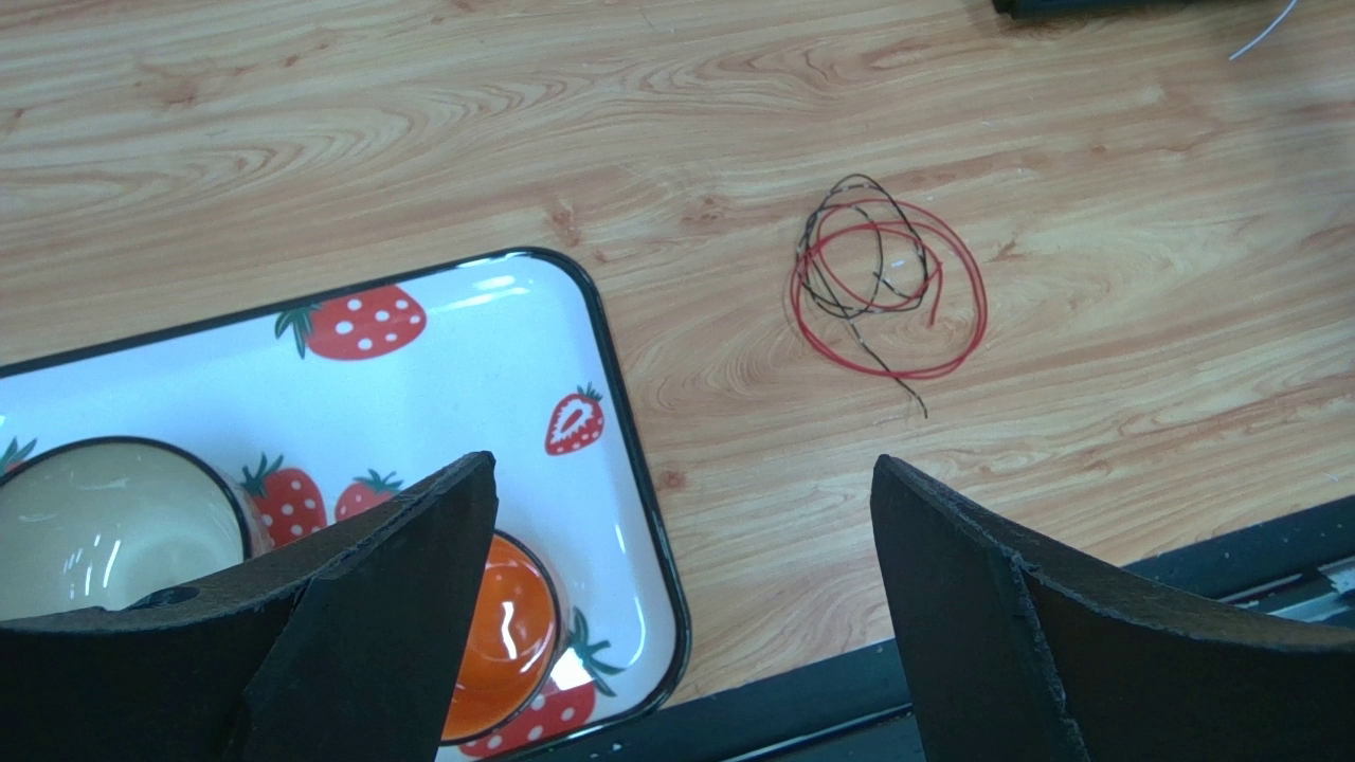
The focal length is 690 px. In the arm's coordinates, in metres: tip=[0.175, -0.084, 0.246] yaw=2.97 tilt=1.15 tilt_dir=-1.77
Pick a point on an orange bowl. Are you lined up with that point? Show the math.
Orange bowl: pixel (515, 638)
Spot straight below the gripper: (657, 539)
Offset right in the image ~ -0.060 m
Offset up in the image ~ -0.046 m
Image right, in the arm's axes = (cos(yaw), sin(yaw)) = (cos(2.97), sin(2.97)) = (-0.985, 0.171)
Image up, in the arm's axes = (-sin(yaw), cos(yaw)) = (-0.171, -0.985)
Move = offset right * image right + offset up * image up = -0.060 * (-0.985, 0.171) + (-0.046) * (-0.171, -0.985) = (0.067, 0.035) m
Target = tip + move = (0.175, -0.084) + (0.067, 0.035) = (0.242, -0.049) m
Length of the move = sqrt(0.067**2 + 0.035**2) = 0.076 m
Lined up (within 0.02 m)? 0.076 >= 0.02, so no
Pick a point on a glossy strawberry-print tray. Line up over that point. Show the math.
Glossy strawberry-print tray: pixel (336, 389)
Spot straight below the gripper: (657, 539)
Offset right in the image ~ -0.183 m
Offset up in the image ~ 0.079 m
Image right, in the arm's axes = (cos(yaw), sin(yaw)) = (cos(2.97), sin(2.97)) = (-0.985, 0.171)
Image up, in the arm's axes = (-sin(yaw), cos(yaw)) = (-0.171, -0.985)
Move = offset right * image right + offset up * image up = -0.183 * (-0.985, 0.171) + 0.079 * (-0.171, -0.985) = (0.167, -0.109) m
Target = tip + move = (0.175, -0.084) + (0.167, -0.109) = (0.342, -0.193) m
Length of the move = sqrt(0.167**2 + (-0.109)**2) = 0.199 m
Lined up before the move (within 0.02 m)? 0.199 >= 0.02, so no
